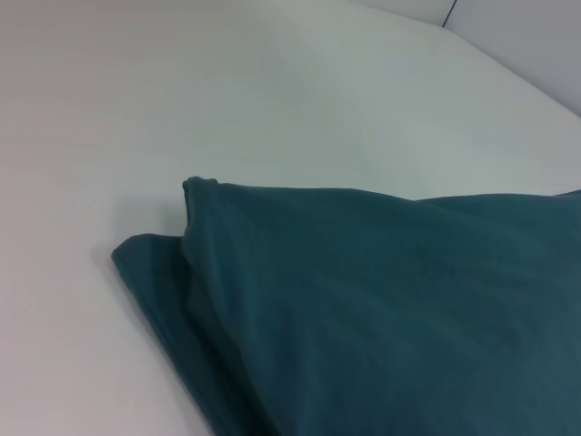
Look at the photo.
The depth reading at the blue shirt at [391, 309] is 32.3cm.
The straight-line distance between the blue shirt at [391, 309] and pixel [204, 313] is 11.7cm.
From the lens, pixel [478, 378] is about 30.2cm away.
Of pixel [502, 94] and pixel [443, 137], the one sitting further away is pixel [502, 94].
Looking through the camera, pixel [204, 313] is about 26.3cm away.
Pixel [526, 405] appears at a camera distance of 29.9cm.
